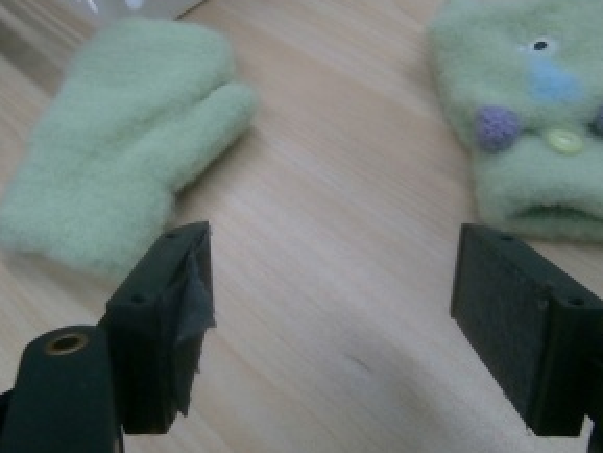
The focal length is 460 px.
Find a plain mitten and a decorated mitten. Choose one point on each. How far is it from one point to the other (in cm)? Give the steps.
Plain mitten: pixel (126, 145), depth ≈ 15.9 cm
Decorated mitten: pixel (553, 113), depth ≈ 15.6 cm
Offset in the image plane ≈ 14.9 cm
Depth offset = 15.9 - 15.6 = 0.3 cm
Distance = sqrt(offset in the image plane^2 + depth offset^2) = sqrt(14.9^2 + 0.3^2) = 14.9 cm
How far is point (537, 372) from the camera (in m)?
0.071
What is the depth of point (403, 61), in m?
0.202
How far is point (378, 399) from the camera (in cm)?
13.1
